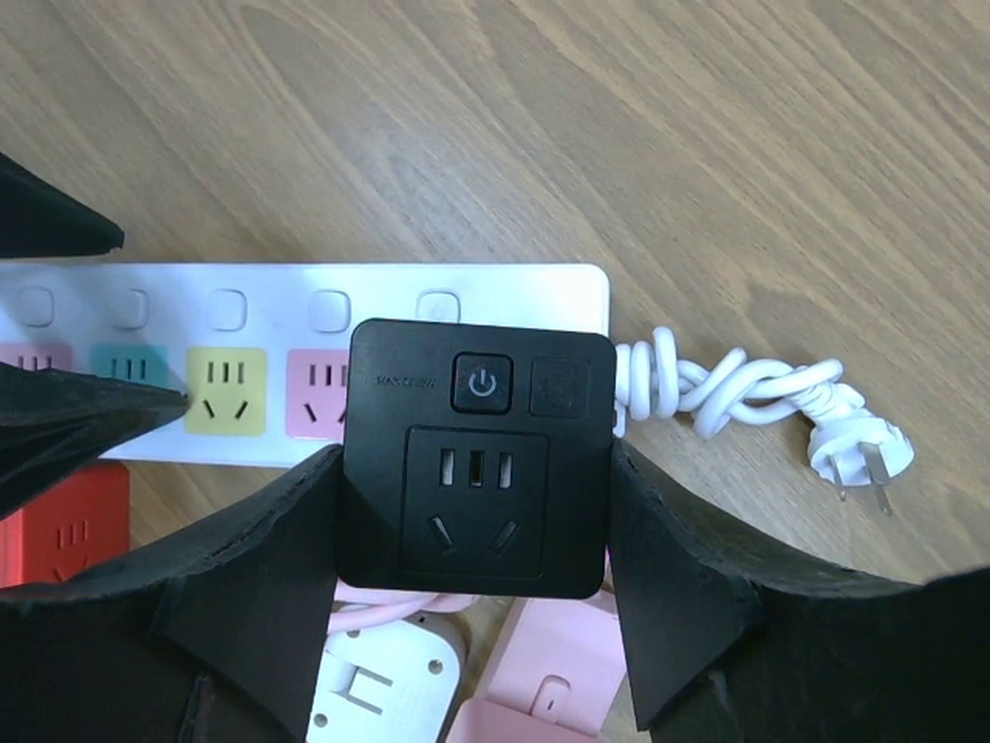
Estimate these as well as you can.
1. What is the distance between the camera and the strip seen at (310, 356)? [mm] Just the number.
230
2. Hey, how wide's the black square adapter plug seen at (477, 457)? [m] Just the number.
0.058
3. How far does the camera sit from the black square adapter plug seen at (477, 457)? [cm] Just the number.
13.2
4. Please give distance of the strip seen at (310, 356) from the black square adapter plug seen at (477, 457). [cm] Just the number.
12.0
